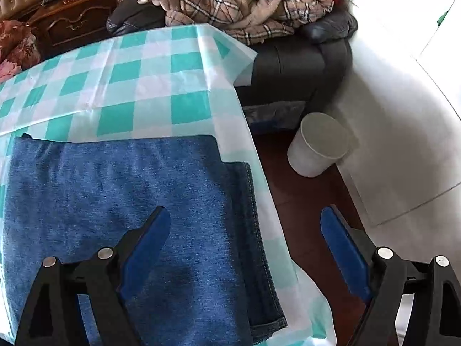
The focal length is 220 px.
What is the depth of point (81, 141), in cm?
24.4
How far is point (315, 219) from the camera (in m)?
0.929
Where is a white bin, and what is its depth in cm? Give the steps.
Pixel: (319, 144)
Opposite edges: (291, 166), (338, 122)
Size in the image = sqrt((338 - 291)**2 + (166 - 122)**2) = 64 px
Physical size ~ 29.6 cm
Depth = focal length * physical size / size in the image = 220 * 29.6 / 64 = 101.8 cm
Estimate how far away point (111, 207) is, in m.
0.173
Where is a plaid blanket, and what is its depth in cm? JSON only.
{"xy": [228, 7], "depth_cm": 54.7}
